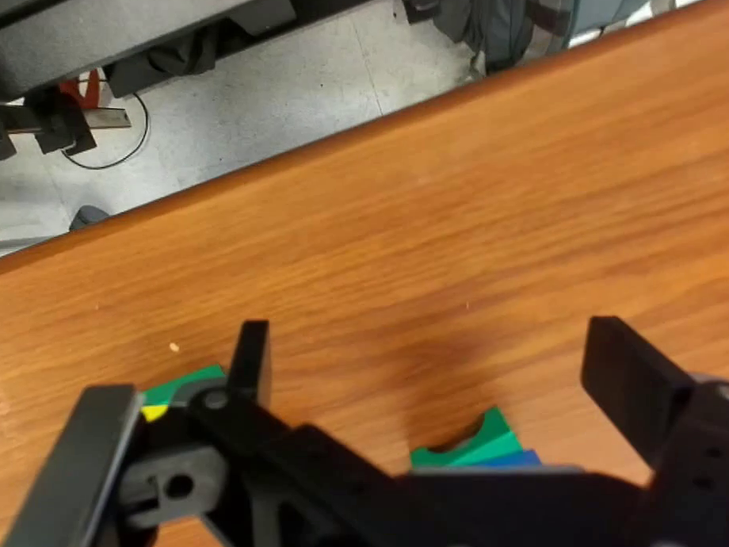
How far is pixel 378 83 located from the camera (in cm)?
101.0

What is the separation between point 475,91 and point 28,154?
0.994 m

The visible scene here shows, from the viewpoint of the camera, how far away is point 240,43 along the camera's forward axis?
942 mm

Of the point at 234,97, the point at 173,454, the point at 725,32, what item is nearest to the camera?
the point at 173,454

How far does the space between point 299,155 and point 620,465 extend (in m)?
0.258

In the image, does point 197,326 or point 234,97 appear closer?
point 197,326

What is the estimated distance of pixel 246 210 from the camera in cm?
30.5

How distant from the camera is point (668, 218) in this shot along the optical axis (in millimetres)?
312

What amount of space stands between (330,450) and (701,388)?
75 mm

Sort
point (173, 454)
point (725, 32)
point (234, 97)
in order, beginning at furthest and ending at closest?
1. point (234, 97)
2. point (725, 32)
3. point (173, 454)

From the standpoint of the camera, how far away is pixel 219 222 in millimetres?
307

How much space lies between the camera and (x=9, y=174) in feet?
3.386

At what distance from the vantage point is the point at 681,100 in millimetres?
296

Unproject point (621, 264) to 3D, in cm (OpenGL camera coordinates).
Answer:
(13.6, 0.5, -31.7)

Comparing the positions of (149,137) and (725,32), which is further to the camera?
(149,137)

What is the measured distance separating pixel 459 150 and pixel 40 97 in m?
0.277

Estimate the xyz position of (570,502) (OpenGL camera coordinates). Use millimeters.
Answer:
(30, -33, -86)

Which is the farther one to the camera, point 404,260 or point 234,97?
point 234,97

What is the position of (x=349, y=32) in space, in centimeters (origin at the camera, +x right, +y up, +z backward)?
(-2.6, 40.9, -98.6)

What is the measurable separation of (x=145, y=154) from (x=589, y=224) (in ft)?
2.963

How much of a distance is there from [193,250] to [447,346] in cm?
14.9

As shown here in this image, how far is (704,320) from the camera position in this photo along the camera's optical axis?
12.87 inches

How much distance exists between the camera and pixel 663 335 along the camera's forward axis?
32.9 centimetres
